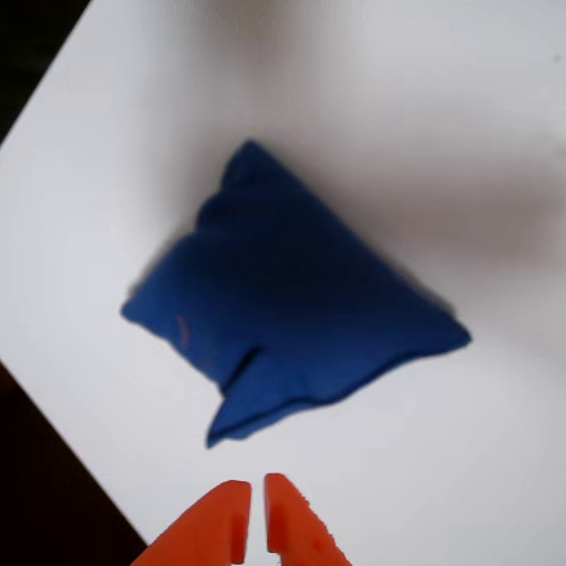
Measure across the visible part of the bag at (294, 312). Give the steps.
Actual size ≈ 8.7 cm
Edges: (222, 395), (359, 239)
Size in pixels = √((359 - 222)² + (395 - 239)²) = 208 px
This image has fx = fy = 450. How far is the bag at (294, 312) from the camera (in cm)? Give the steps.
Distance = focal length × actual size / size in pixels = 450 × 8.7 / 208 = 18.8 cm
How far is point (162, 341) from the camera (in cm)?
23.1
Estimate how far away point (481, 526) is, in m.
0.20
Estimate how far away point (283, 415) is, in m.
0.18
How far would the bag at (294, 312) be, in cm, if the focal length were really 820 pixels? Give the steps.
Distance = focal length × actual size / size in pixels = 820 × 8.7 / 208 = 34.3 cm
